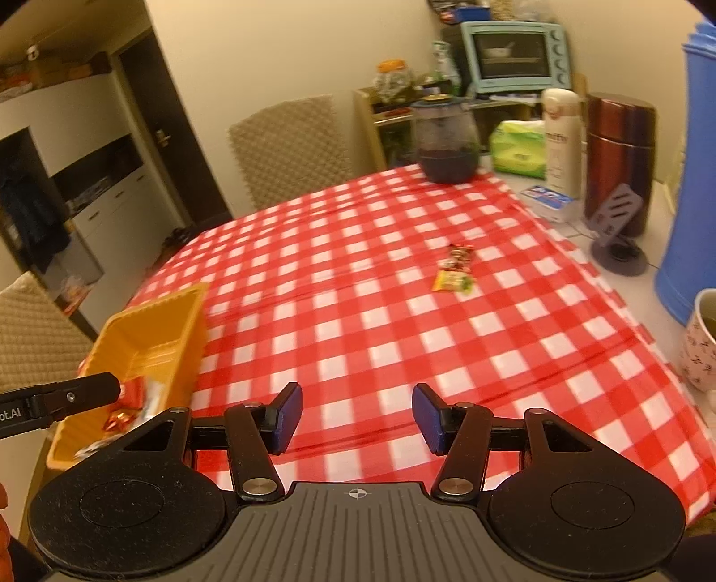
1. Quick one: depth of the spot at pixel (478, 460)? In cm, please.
6.5 cm
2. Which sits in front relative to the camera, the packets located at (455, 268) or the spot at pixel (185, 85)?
the packets located at (455, 268)
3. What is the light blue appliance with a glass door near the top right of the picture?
It looks like a toaster oven.
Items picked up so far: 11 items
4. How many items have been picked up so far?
11 items
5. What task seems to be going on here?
Sorting small packets into a bin
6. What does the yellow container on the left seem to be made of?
Plastic
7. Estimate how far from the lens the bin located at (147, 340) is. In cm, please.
44.9 cm
